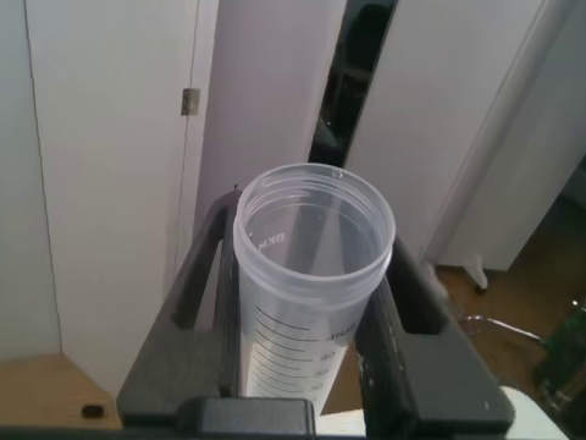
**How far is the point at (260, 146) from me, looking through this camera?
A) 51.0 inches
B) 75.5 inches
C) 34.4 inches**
C)

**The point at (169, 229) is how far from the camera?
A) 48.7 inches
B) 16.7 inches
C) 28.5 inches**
C)

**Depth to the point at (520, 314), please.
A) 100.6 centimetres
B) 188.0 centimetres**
B)

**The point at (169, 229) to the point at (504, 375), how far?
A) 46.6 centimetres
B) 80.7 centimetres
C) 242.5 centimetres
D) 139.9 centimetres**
D)

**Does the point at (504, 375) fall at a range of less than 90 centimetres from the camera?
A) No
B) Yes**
A)

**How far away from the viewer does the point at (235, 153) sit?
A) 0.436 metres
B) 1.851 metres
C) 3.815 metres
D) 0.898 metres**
D)

